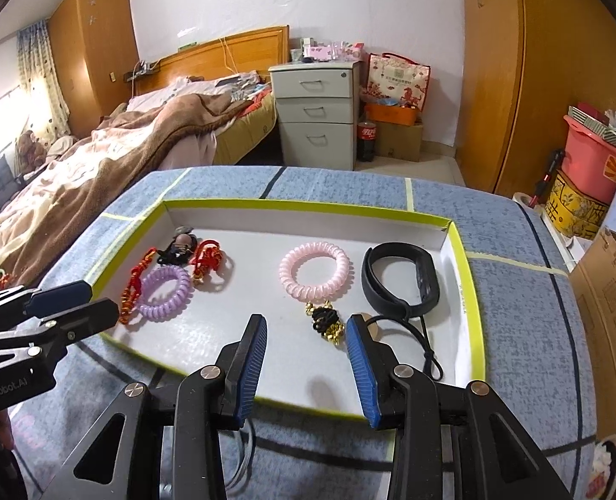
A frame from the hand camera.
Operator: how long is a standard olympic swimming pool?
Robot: an olympic swimming pool is 50 metres long.
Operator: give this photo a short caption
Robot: gripper reaching for hair ties and bands
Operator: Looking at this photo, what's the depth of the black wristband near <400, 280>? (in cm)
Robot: Approx. 18.4 centimetres
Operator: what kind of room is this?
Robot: a bedroom
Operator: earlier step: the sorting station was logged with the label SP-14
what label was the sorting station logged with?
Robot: the sorting station was logged as SP-14.
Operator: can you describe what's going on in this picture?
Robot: a black gripper with blue pads is held over a shallow white container with small accessories in it, like coiled hair ties and a black band. it's on a blue checked cloth, and part of another gripper shows at the left. behind it are an unmade bed, a grey set of drawers and some wooden furniture.
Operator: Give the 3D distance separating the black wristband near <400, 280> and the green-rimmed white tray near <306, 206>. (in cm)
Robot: Approx. 9.4 centimetres
